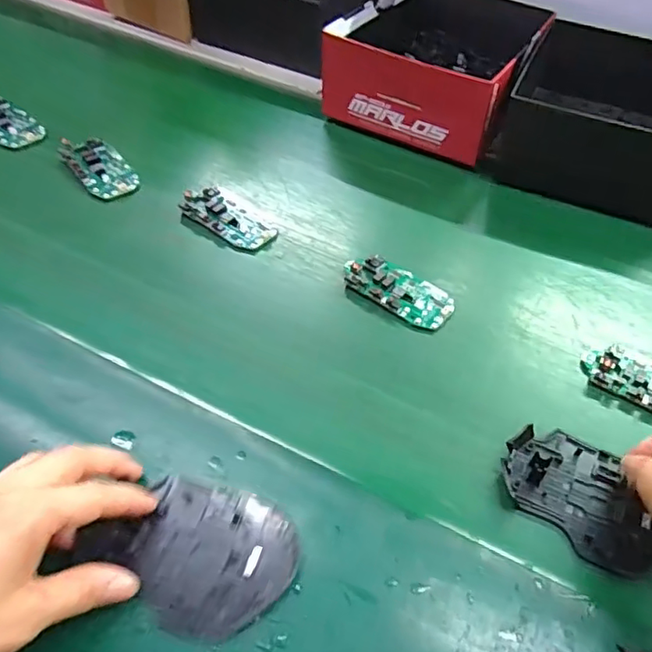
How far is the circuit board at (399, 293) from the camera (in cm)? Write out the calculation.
Edges: (346, 262), (449, 319)
Real size ~ 9.7 cm
Size in pixels = sqrt((449 - 346)**2 + (319 - 262)**2) = 118 px
Focal length ~ 560 px
Depth = focal length * real size / size in pixels = 560 * 9.7 / 118 = 46.0 cm
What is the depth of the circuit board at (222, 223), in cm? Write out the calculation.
Edges: (185, 191), (268, 244)
Real size ~ 8.8 cm
Size in pixels = sqrt((268 - 185)**2 + (244 - 191)**2) = 98 px
Depth = focal length * real size / size in pixels = 560 * 8.8 / 98 = 50.3 cm
